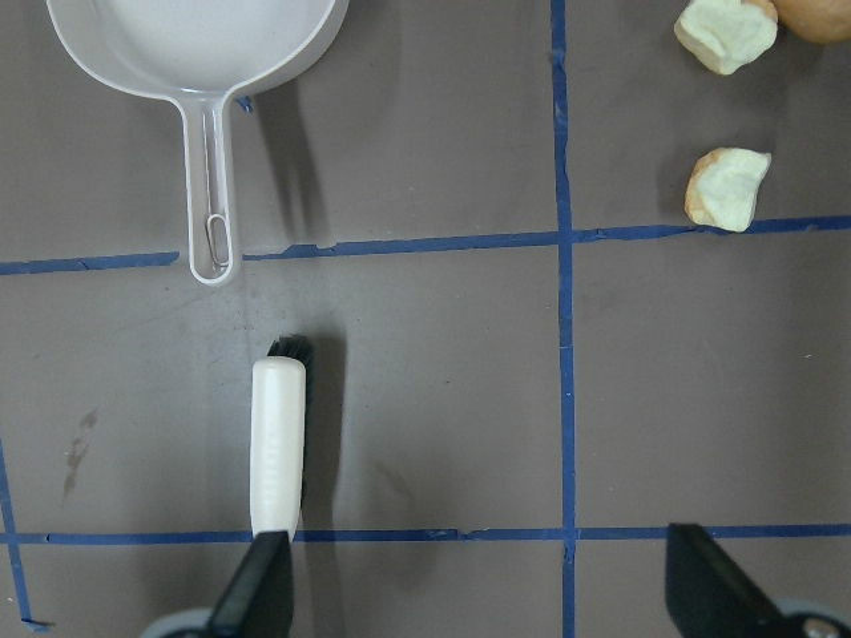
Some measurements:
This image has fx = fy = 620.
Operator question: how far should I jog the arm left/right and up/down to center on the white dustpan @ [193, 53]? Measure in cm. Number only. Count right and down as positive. -19, -22
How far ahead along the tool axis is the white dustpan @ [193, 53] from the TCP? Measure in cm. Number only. 33
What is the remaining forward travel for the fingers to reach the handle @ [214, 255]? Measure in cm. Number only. 27
